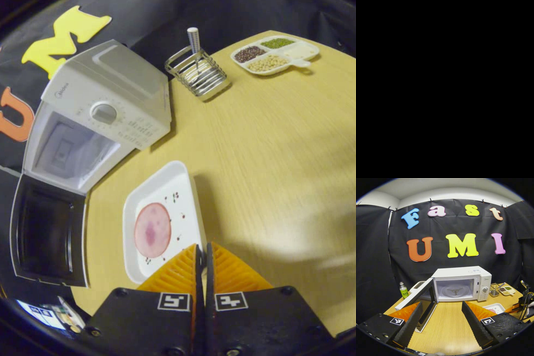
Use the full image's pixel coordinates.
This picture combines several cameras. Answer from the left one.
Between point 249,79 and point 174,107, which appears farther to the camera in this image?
point 174,107

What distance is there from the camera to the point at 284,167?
171 millimetres

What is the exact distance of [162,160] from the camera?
0.324m

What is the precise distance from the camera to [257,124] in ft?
0.711

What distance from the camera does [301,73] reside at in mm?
182

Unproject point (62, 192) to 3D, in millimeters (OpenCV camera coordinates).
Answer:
(-364, 49, 456)

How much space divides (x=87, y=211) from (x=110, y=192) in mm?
164

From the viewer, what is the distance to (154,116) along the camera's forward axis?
28.6cm

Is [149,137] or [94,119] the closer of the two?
[94,119]

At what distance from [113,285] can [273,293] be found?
372mm

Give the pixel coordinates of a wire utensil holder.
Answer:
(196,69)

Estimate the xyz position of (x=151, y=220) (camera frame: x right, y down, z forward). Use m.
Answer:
(-0.037, 0.065, 0.231)

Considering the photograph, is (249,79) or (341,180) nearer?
(341,180)

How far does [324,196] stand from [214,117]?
0.723 feet

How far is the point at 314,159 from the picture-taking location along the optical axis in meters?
0.148

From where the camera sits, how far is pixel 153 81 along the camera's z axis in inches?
13.44

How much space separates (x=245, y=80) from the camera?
26.0 centimetres

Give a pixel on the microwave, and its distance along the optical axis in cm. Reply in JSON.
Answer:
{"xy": [104, 119], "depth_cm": 26.0}

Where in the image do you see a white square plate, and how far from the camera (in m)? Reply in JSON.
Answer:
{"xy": [169, 195], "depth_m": 0.225}

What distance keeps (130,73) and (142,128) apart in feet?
0.429
